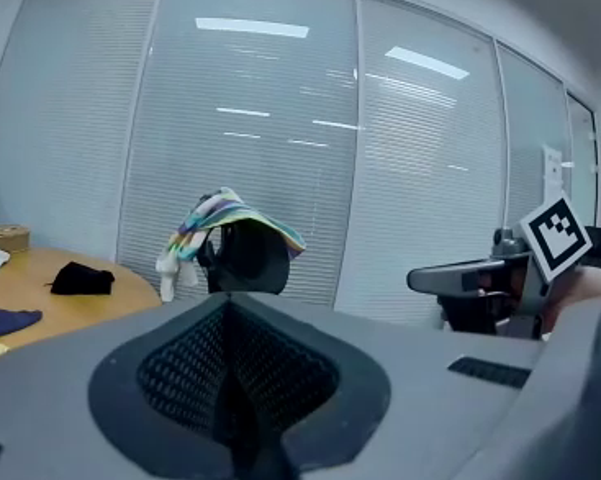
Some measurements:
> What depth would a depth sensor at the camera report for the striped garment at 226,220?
Maybe 46.2 cm.
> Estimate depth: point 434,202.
Close to 130.8 cm.
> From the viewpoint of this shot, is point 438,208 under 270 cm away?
Yes.
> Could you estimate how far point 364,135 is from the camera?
Point 364,135 sits about 114.5 cm away.
